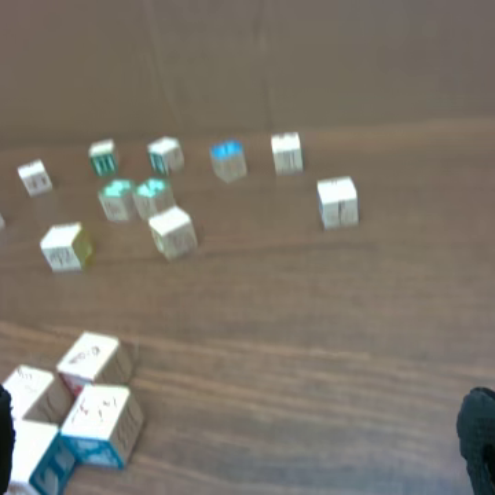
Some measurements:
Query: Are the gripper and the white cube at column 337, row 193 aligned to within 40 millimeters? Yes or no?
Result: No
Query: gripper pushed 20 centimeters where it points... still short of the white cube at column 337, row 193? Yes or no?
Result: Yes
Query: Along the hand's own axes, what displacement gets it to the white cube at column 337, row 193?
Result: Right: 77 millimeters, down: 48 millimeters, forward: 298 millimeters
